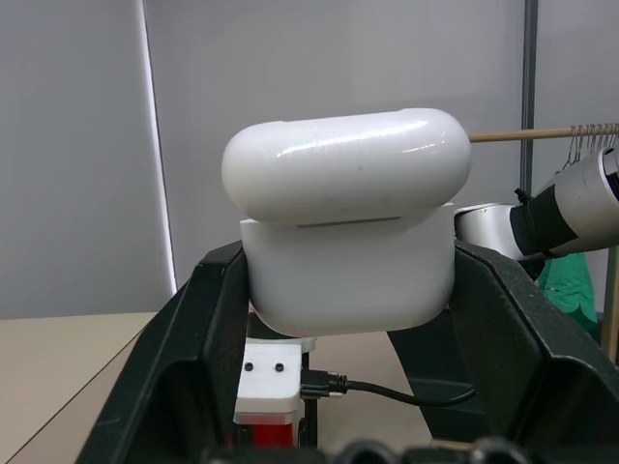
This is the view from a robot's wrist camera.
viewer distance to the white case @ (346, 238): 87 millimeters
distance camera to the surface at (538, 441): 66 millimeters
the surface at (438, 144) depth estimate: 73 millimeters
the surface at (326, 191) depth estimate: 74 millimeters
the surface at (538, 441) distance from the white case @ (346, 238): 52 millimeters
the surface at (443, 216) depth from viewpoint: 84 millimeters
